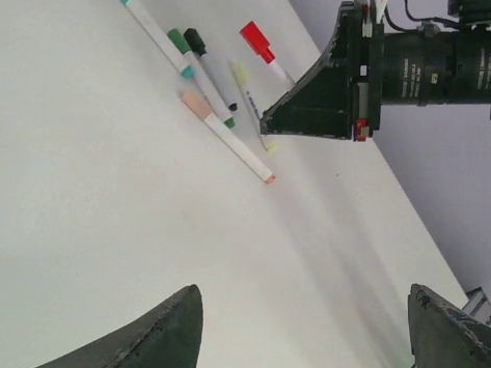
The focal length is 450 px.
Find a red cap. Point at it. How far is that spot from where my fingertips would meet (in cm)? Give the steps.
Where the fingertips would meet: at (305, 296), depth ≈ 14.9 cm
Red cap: at (251, 34), depth ≈ 35.5 cm
Ahead = object depth - fingertip depth = 35.5 - 14.9 = 20.6 cm
Right of the fingertips ≈ -4.6 cm
Down from the fingertips ≈ -18.5 cm
Straight-line distance = sqrt(ahead^2 + right^2 + down^2) = sqrt(20.6^2 + (-4.6)^2 + (-18.5)^2) = 28.1 cm
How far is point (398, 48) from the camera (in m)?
0.336
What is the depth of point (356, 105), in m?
0.354
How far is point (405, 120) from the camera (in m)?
0.750
